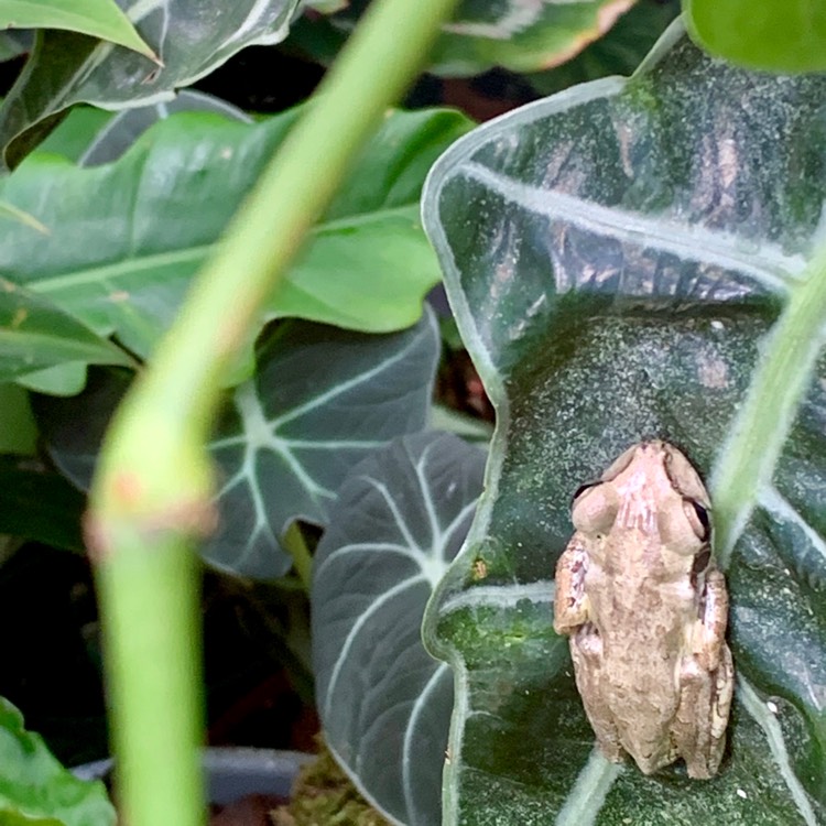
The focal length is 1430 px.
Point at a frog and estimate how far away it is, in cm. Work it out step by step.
Position in the image: (647, 611)
Edges: (633, 446), (663, 767)
Size in the image = sqrt((663 - 633)^2 + (767 - 446)^2) = 322 px
Actual size ≈ 3.5 cm
Depth = focal length * actual size / size in the image = 1430 * 3.5 / 322 = 15.5 cm
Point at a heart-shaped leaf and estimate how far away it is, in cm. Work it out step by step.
Position in the image: (279, 431)
Edges: (77, 484), (431, 384)
Size in the image = sqrt((431 - 77)^2 + (484 - 384)^2) = 368 px
Actual size ≈ 6.0 cm
Depth = focal length * actual size / size in the image = 1430 * 6.0 / 368 = 23.3 cm
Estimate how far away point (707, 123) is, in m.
0.146
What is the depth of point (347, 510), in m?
0.210
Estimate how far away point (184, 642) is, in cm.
8.5
